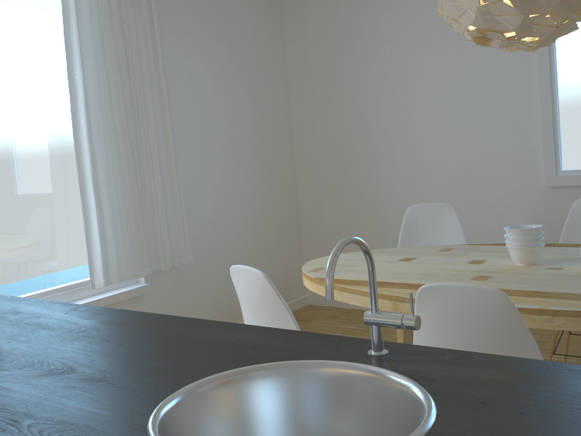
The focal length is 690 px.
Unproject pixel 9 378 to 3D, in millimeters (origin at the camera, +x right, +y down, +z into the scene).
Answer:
(-505, 288, 1216)

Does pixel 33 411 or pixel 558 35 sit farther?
pixel 558 35

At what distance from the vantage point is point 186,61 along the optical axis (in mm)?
4439

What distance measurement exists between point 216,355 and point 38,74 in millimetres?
2861

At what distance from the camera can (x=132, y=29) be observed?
3.97 metres

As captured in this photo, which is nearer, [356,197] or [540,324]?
[540,324]

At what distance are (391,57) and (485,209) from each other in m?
1.24

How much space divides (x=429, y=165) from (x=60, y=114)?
2.49 m

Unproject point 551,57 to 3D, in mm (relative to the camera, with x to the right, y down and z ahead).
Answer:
(1571, -968, 4232)

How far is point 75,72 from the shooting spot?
12.0 feet

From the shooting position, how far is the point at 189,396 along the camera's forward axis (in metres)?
1.09

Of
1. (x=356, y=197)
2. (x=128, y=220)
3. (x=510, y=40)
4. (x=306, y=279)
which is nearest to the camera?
(x=510, y=40)

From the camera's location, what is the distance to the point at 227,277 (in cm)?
477

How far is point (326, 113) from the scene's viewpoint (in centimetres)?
522

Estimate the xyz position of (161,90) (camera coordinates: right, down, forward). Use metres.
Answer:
(-0.80, -0.79, 4.18)

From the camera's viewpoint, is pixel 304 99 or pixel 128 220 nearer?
pixel 128 220

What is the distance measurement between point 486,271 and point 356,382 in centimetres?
185

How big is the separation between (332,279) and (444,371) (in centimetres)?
23

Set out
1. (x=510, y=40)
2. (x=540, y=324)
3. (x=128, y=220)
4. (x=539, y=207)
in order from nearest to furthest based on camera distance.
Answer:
(x=540, y=324) → (x=510, y=40) → (x=128, y=220) → (x=539, y=207)

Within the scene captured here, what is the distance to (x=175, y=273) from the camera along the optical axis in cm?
435

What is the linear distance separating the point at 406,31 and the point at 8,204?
287 cm

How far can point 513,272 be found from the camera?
2.80 meters

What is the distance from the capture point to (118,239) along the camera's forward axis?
383cm
